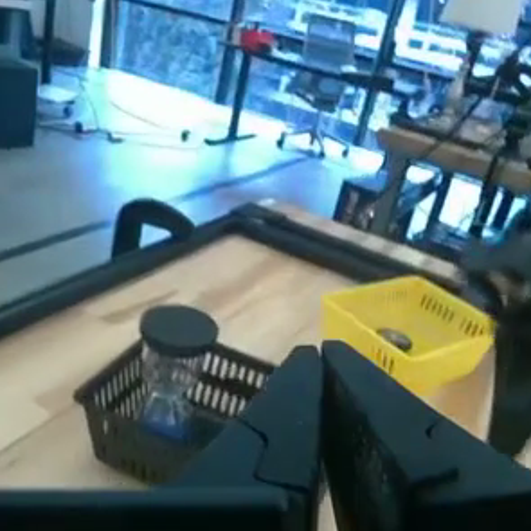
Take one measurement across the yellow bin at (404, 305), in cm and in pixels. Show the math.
Actual span ≈ 13.9 cm
Edge pixels: (347, 290), (474, 368)
Span in the image = √((474 − 347)² + (368 − 290)²) = 149 px
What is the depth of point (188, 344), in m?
0.329
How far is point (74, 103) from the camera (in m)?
4.718
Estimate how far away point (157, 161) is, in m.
4.027
